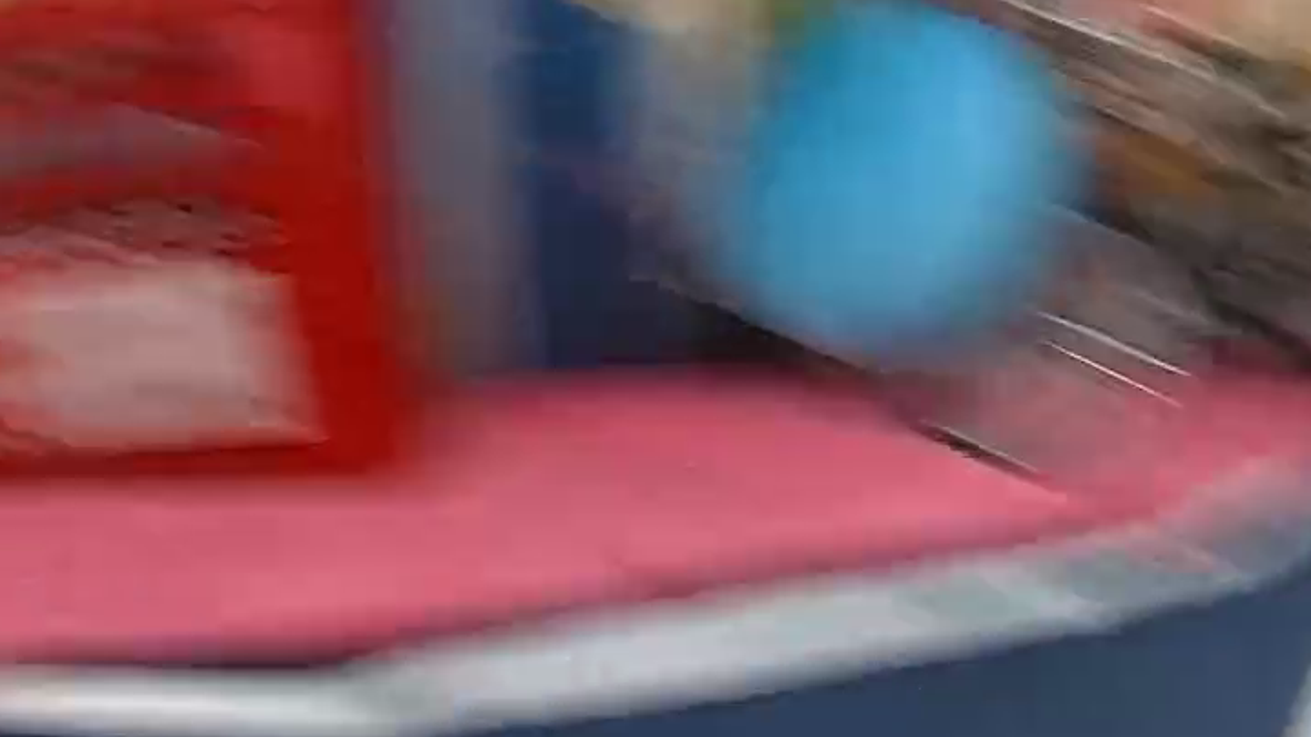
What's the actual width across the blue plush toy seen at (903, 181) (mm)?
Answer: 73 millimeters.
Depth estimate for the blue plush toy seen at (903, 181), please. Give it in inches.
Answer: 11.2 inches.
